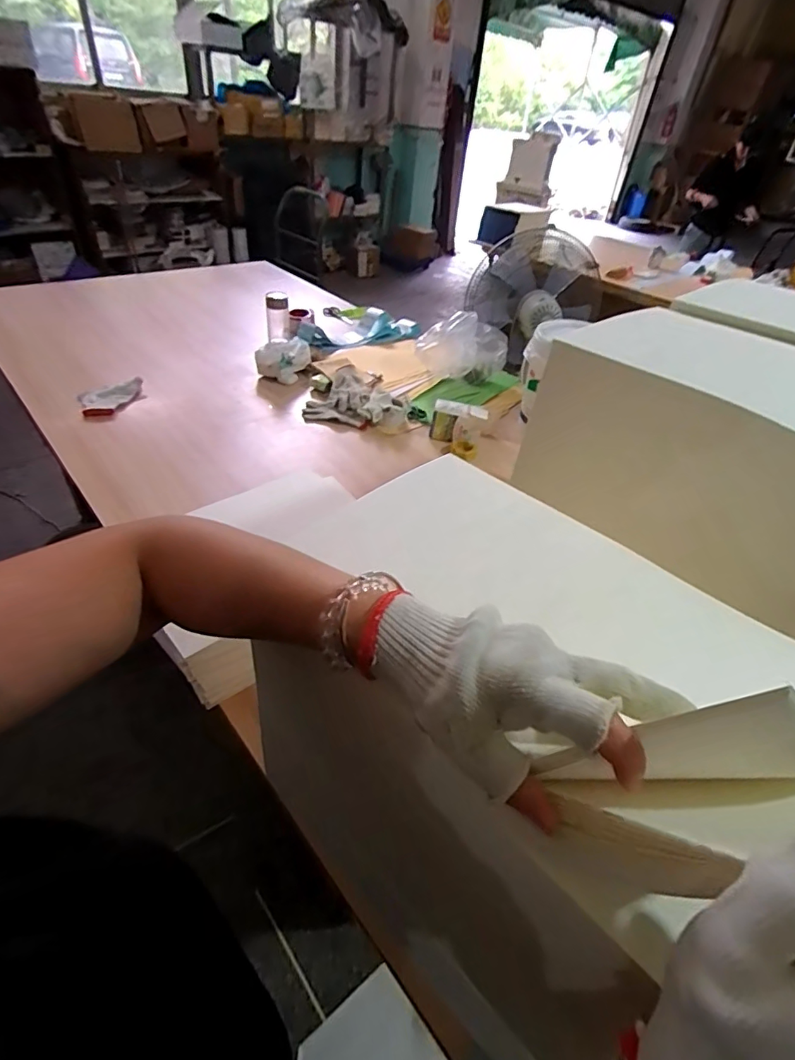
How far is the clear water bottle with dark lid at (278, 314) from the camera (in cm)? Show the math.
Edge pixels: (275, 292), (278, 341)
Actual span ≈ 14.8 cm
Apparent span = sqrt((278 - 275)^2 + (341 - 292)^2) = 49 px
Focal length ≈ 500 px
Distance from the camera = focal length * actual span / apparent span = 500 * 14.8 / 49 = 151.0 cm
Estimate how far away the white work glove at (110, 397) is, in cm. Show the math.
Edge pixels: (80, 410), (142, 390)
Actual span ≈ 16.6 cm
Apparent span = sqrt((142 - 80)^2 + (410 - 390)^2) = 65 px
Distance from the camera = focal length * actual span / apparent span = 500 * 16.6 / 65 = 127.7 cm
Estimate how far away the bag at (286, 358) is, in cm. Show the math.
Edge pixels: (255, 362), (311, 362)
Actual span ≈ 16.5 cm
Apparent span = 311 - 255 = 56 px
Distance from the camera = focal length * actual span / apparent span = 500 * 16.5 / 56 = 147.3 cm
